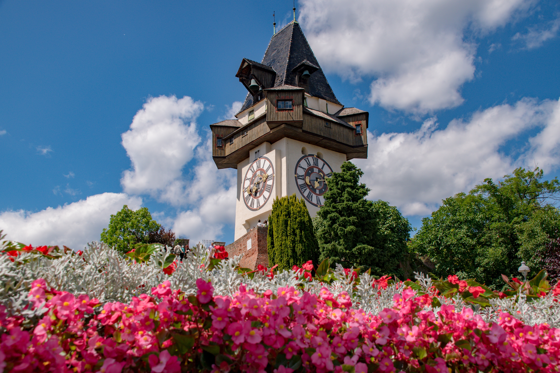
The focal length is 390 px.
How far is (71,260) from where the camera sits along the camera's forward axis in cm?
205

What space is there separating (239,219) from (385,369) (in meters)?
20.0

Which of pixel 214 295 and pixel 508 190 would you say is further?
pixel 508 190

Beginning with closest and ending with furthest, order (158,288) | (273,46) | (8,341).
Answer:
(8,341) < (158,288) < (273,46)

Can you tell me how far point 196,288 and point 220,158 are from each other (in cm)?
2077

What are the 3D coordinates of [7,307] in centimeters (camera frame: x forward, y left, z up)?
(158, 110, -49)

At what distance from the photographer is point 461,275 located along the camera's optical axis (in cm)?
2073

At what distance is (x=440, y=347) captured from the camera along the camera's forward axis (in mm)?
2027

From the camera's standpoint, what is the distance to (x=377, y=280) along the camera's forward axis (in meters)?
3.73

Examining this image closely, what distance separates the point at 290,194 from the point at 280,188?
2.32 feet

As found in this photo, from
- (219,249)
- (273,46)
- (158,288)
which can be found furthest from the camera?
(273,46)

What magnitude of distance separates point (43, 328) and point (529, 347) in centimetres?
213

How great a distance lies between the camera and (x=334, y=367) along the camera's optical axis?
5.82 ft

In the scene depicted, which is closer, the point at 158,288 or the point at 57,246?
the point at 158,288

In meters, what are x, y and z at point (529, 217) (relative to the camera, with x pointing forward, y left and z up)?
(24.31, -15.42, -1.94)

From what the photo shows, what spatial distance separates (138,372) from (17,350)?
43 centimetres

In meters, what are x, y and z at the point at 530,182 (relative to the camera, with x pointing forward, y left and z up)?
(28.23, -18.00, 0.28)

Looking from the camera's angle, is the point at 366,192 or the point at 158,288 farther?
the point at 366,192

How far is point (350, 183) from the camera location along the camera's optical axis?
48.0ft

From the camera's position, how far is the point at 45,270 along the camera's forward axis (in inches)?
76.0

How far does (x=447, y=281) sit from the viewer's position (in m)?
3.28

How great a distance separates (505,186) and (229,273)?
30.3 m

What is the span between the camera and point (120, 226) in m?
28.2
